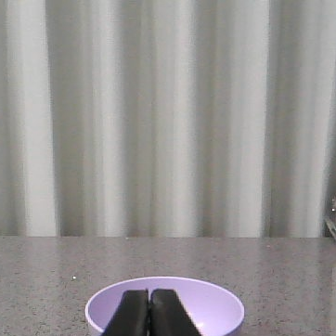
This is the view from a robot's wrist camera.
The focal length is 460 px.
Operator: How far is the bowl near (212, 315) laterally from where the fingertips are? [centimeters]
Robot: It comes to 5.8 centimeters to the right.
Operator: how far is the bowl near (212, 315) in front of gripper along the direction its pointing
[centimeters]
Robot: About 25.9 centimeters, forward only.
